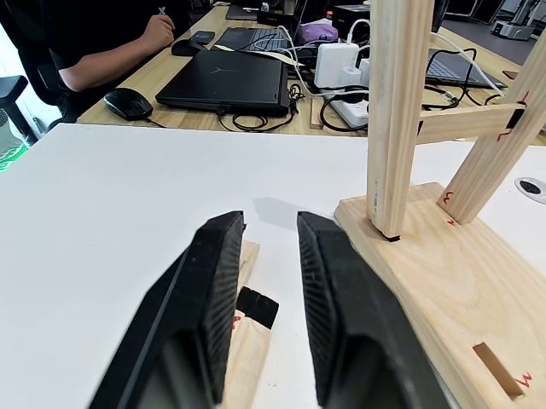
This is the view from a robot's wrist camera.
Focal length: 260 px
point <529, 106> range from camera - 21.7 centimetres
point <270, 166> observed depth - 38.2 centimetres
depth at point <176, 72> - 67.0 centimetres
